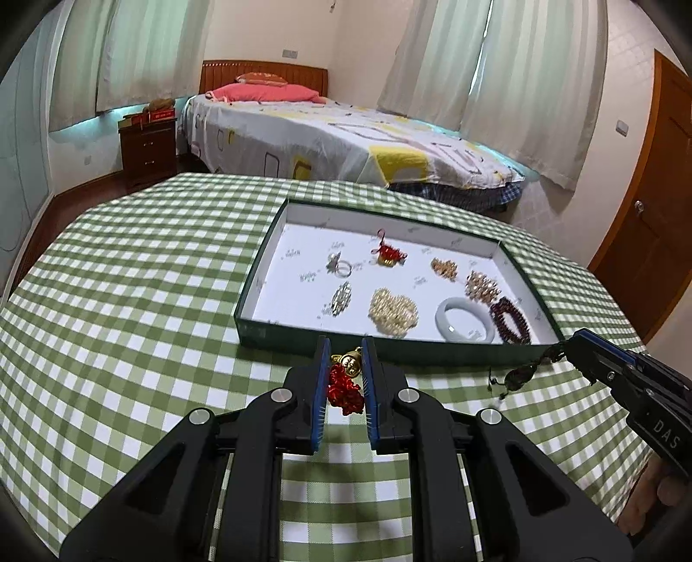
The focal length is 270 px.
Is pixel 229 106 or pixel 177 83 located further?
pixel 177 83

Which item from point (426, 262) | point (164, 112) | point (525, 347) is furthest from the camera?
point (164, 112)

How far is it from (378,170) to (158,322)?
51.9 cm

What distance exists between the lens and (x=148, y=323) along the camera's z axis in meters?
0.19

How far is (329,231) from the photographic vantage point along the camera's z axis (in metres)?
0.35

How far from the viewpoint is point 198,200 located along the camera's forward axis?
1.205 feet

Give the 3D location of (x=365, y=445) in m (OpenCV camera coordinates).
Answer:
(0.013, 0.113, 0.155)

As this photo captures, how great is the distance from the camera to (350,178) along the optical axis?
0.59m

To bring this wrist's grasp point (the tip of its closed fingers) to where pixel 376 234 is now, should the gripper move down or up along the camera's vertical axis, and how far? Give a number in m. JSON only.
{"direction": "up", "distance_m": 0.096}

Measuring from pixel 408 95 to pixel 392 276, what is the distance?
2.06 m

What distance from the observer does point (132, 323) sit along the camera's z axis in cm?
18.2

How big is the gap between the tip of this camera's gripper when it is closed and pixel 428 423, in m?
0.07

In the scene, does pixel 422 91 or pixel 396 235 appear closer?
pixel 396 235

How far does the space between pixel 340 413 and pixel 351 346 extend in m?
0.05

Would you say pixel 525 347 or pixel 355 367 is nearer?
pixel 355 367

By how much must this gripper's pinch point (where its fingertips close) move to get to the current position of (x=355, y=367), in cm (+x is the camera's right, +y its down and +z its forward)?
(0.5, 0.7, -1.0)

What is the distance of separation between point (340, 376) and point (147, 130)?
214.3cm

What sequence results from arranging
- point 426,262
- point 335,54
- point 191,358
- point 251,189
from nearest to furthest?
point 191,358 → point 426,262 → point 251,189 → point 335,54

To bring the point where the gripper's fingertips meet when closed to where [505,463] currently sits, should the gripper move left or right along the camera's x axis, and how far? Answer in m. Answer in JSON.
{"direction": "right", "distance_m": 0.040}

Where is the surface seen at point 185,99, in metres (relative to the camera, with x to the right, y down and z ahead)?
(-1.319, -1.471, 1.514)

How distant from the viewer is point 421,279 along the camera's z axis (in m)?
0.31

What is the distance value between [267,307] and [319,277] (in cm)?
6.9

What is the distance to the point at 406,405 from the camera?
0.242 ft

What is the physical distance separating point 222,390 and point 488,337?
252 mm

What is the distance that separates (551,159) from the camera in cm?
116.5

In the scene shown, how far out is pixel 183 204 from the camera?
0.35 metres

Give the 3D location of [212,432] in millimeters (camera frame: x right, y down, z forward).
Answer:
(-40, 45, 62)
